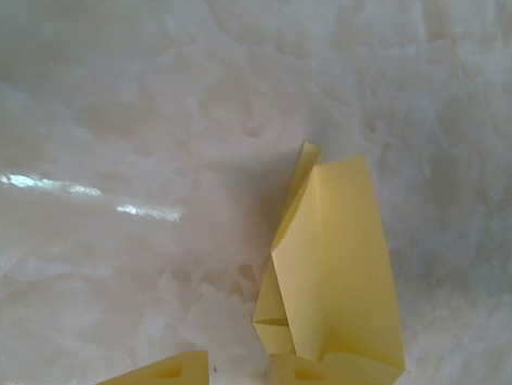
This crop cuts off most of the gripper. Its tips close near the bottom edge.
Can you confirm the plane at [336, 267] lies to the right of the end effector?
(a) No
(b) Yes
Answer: (b)
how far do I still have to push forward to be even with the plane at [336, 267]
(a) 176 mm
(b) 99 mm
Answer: (b)
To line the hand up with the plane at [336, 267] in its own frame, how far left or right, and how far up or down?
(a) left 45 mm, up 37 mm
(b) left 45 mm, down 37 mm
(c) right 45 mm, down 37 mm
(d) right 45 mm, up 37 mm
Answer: (c)
